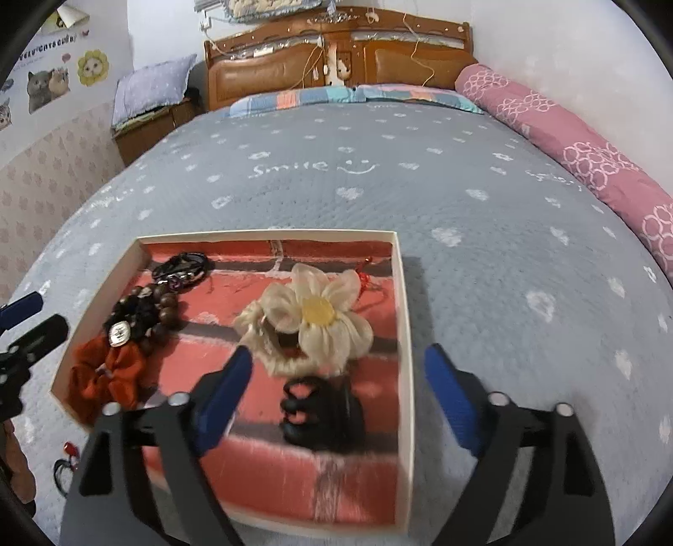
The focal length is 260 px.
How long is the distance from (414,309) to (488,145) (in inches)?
25.38

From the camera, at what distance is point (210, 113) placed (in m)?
1.208

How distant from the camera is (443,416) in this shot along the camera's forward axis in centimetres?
15.2

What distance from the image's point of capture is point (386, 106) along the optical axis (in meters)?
0.940

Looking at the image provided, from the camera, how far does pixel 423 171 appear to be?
42.1 cm

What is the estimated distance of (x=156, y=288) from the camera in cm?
22.3

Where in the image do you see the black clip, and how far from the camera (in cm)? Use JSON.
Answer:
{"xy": [320, 414], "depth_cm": 12.8}

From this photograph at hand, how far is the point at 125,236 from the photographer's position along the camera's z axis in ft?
1.137

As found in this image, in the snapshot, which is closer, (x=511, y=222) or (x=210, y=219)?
(x=511, y=222)

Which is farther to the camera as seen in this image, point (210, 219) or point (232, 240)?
point (210, 219)

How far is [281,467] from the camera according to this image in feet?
0.432

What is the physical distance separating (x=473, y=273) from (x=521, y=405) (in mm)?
143

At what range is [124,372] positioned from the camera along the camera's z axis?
0.151m

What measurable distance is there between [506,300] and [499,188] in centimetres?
27.0

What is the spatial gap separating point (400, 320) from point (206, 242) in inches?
8.77

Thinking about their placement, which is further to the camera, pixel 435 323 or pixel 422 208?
pixel 422 208

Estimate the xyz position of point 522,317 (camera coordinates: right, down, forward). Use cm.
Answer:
(17.6, 4.0, 19.8)

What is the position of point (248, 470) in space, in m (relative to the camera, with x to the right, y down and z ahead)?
(-0.059, 0.129, 0.129)

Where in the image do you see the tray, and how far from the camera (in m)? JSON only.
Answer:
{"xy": [404, 319], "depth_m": 0.176}
